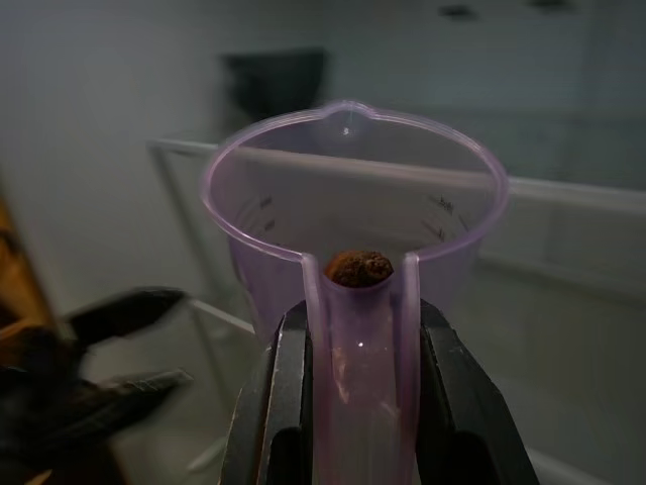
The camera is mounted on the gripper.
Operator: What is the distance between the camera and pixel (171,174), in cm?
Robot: 40.2
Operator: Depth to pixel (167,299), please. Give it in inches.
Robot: 10.4
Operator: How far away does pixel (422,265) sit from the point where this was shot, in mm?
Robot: 96
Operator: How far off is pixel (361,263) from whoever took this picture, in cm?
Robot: 10.8
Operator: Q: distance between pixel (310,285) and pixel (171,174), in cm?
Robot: 35.2
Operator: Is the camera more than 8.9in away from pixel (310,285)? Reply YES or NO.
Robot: NO
